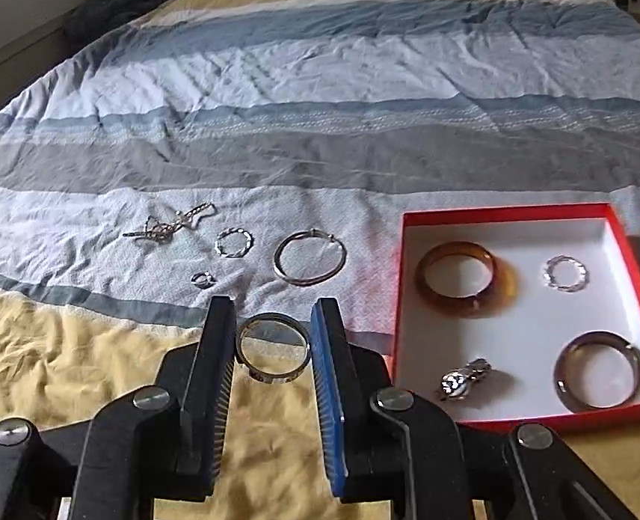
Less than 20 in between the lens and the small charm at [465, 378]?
Yep
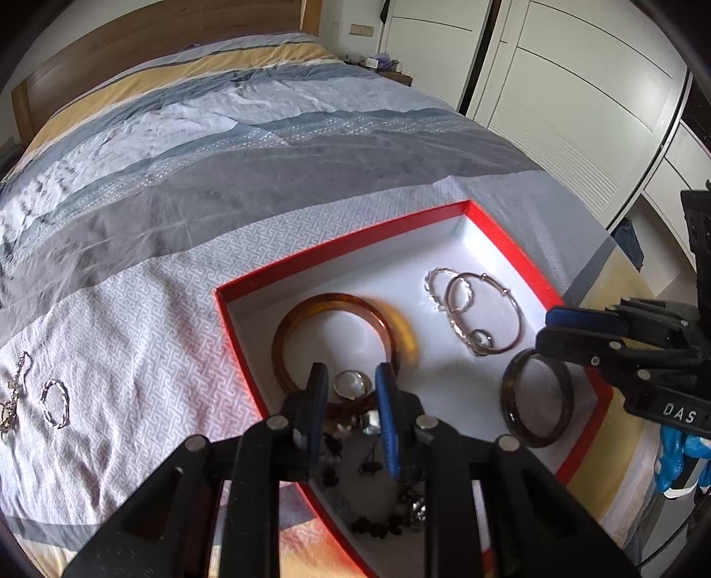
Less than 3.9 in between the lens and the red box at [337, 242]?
Nope
